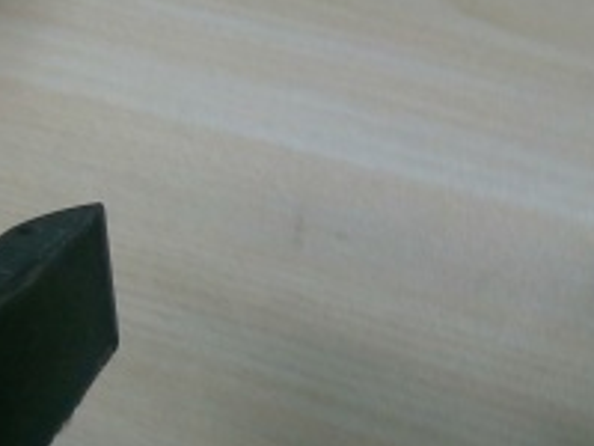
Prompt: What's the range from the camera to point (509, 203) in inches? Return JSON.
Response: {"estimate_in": 5.5}

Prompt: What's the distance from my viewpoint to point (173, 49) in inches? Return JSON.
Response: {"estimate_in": 6.8}

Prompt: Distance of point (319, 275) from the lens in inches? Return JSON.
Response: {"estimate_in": 5.5}

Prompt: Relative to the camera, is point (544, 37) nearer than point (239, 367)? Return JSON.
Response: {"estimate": false}

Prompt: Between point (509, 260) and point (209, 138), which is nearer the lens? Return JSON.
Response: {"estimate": "point (509, 260)"}

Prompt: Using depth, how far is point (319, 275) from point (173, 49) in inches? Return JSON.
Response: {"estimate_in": 3.0}

